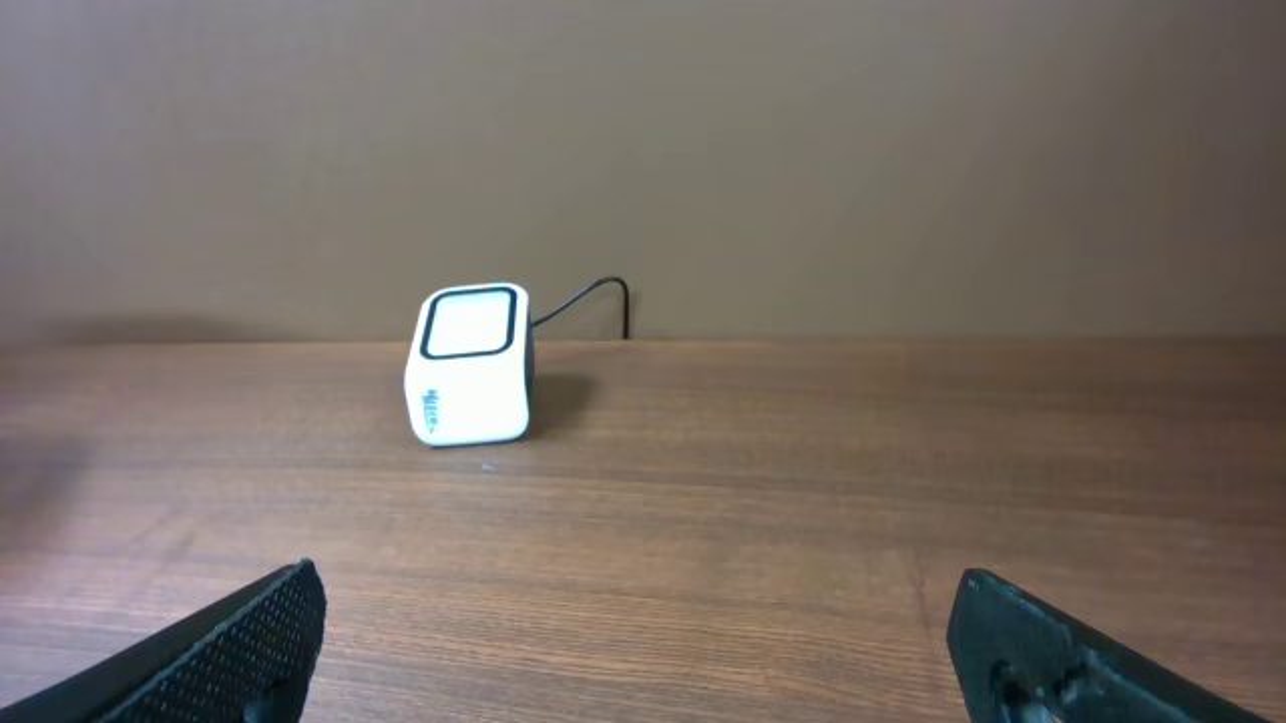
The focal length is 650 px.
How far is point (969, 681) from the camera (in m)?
0.090
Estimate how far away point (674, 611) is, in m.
0.332
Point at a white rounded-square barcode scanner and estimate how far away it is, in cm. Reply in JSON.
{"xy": [471, 362], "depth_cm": 48.3}
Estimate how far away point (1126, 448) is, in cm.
42.5
